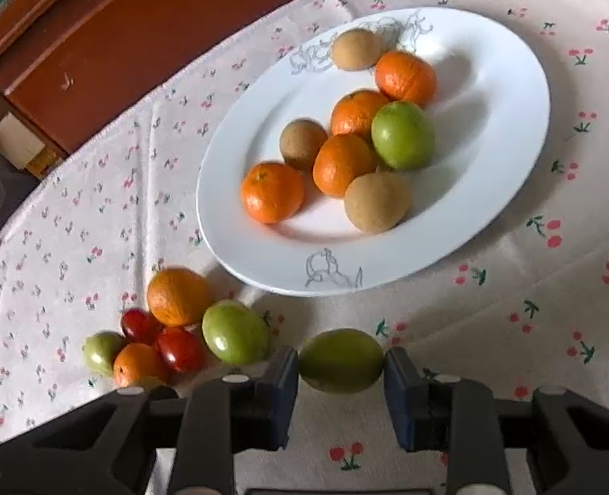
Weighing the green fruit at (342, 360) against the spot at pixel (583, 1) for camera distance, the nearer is the green fruit at (342, 360).
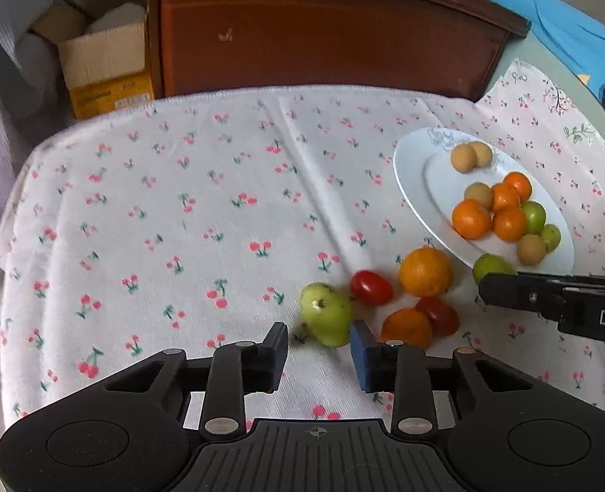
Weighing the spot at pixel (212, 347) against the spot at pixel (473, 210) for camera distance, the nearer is the spot at pixel (212, 347).
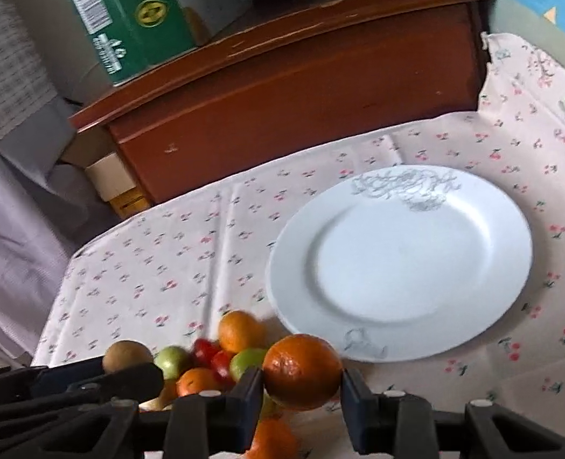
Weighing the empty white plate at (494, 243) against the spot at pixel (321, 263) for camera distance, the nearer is the empty white plate at (494, 243).
